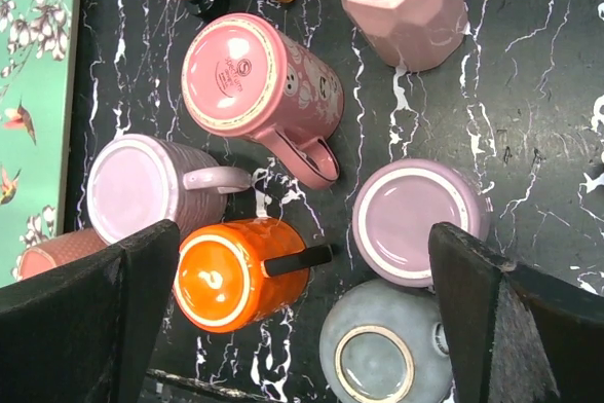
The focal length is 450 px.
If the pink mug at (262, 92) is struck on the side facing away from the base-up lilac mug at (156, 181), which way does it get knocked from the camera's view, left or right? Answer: left
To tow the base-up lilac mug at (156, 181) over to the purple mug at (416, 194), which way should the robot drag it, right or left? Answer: right
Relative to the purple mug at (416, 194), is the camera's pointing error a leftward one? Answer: yes
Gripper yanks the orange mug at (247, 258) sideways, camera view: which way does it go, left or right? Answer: right
